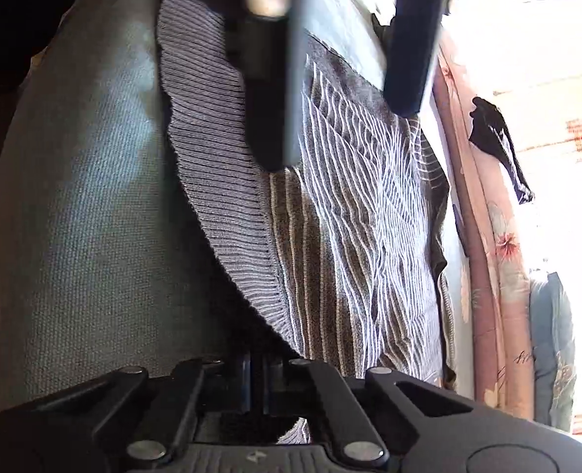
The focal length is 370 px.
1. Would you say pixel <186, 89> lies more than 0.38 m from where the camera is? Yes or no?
No
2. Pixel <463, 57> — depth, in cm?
119.2
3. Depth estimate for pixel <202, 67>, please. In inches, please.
6.6
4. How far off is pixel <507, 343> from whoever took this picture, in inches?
34.9
